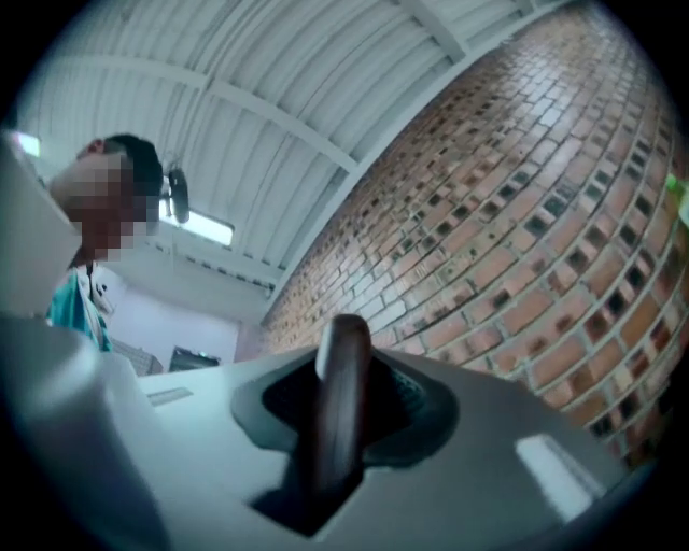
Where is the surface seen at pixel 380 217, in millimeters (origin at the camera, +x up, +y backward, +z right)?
(234, -711, 150)

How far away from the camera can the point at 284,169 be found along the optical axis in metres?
1.290

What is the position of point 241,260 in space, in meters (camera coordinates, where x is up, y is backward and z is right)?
(0.108, -1.859, -1.345)

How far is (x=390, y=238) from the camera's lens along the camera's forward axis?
618mm

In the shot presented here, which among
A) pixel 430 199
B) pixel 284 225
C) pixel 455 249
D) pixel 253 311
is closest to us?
pixel 455 249

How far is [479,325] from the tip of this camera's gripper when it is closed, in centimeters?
35.5

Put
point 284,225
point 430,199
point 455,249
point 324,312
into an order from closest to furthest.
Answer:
point 455,249 → point 430,199 → point 324,312 → point 284,225

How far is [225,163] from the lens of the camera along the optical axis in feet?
3.647

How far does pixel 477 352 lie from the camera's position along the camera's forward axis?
0.891 feet

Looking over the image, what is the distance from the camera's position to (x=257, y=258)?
1.951 meters

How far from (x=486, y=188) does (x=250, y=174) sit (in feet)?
5.579

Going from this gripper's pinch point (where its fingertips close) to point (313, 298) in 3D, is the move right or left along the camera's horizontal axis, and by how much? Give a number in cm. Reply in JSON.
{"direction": "left", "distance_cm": 20.1}

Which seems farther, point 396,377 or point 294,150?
point 294,150

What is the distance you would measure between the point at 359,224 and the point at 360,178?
0.447 meters

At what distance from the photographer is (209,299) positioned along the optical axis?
5.673ft

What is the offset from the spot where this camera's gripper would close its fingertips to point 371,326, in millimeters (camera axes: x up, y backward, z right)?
(-146, -439, 92)

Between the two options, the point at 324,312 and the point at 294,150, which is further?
the point at 294,150

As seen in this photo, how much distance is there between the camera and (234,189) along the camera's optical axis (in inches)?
51.38

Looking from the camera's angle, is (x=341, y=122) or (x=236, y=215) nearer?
(x=341, y=122)

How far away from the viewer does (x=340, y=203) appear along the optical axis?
3.779 ft

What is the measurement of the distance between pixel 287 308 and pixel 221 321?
168.65 inches

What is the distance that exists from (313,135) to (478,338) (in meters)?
1.477

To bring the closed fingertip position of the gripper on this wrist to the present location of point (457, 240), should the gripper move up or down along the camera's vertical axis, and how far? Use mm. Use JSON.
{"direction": "up", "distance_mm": 133}

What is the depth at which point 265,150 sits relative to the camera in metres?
1.130

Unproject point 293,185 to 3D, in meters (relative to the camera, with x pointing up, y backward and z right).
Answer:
(0.801, -1.413, -0.516)

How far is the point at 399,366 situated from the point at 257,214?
1.875 meters

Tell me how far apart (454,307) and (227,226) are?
5.042 ft
